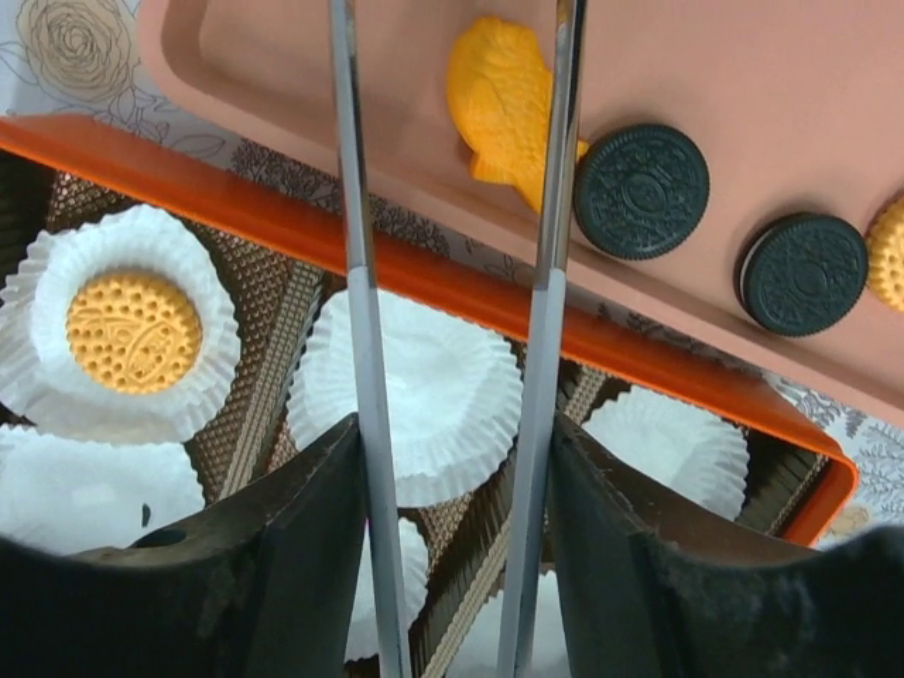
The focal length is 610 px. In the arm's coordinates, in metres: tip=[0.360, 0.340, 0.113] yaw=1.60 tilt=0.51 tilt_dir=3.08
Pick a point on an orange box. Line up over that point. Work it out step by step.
Orange box: pixel (68, 144)
Where the gripper would land: (446, 308)
Offset right in the picture ≈ -0.110 m
Offset up in the picture ≈ 0.063 m
Picture right, in the arm's axes = (cos(yaw), sin(yaw)) = (cos(1.60), sin(1.60)) = (-0.029, 1.000)
Picture up, in the arm's axes = (-sin(yaw), cos(yaw)) = (-1.000, -0.029)
Move = offset right × picture right + offset up × picture up = -0.110 × (-0.029, 1.000) + 0.063 × (-1.000, -0.029) = (-0.060, -0.112) m
New position = tip + move = (0.360, 0.340) + (-0.060, -0.112) = (0.300, 0.228) m
Length of the move = √((-0.060)² + (-0.112)²) = 0.127 m
Lined up to begin with (within 0.02 m)? 0.127 ≥ 0.02, so no
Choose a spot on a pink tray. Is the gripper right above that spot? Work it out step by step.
Pink tray: pixel (846, 102)
Where the gripper would land: (446, 308)
Offset right in the picture ≈ 0.140 m
Offset up in the picture ≈ 0.073 m
Picture right, in the arm's axes = (cos(yaw), sin(yaw)) = (cos(1.60), sin(1.60)) = (-0.029, 1.000)
Picture up, in the arm's axes = (-sin(yaw), cos(yaw)) = (-1.000, -0.029)
Move = offset right × picture right + offset up × picture up = 0.140 × (-0.029, 1.000) + 0.073 × (-1.000, -0.029) = (-0.077, 0.138) m
New position = tip + move = (0.360, 0.340) + (-0.077, 0.138) = (0.283, 0.478) m
Length of the move = √((-0.077)² + 0.138²) = 0.158 m
Lined up (within 0.02 m)? 0.158 ≥ 0.02, so no
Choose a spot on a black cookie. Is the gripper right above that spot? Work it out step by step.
Black cookie: pixel (641, 182)
Where the gripper would land: (446, 308)
Offset right in the picture ≈ 0.065 m
Offset up in the picture ≈ 0.048 m
Picture right, in the arm's axes = (cos(yaw), sin(yaw)) = (cos(1.60), sin(1.60)) = (-0.029, 1.000)
Picture up, in the arm's axes = (-sin(yaw), cos(yaw)) = (-1.000, -0.029)
Move = offset right × picture right + offset up × picture up = 0.065 × (-0.029, 1.000) + 0.048 × (-1.000, -0.029) = (-0.050, 0.064) m
New position = tip + move = (0.360, 0.340) + (-0.050, 0.064) = (0.310, 0.404) m
Length of the move = √((-0.050)² + 0.064²) = 0.081 m
Lined up (within 0.02 m)? 0.081 ≥ 0.02, so no
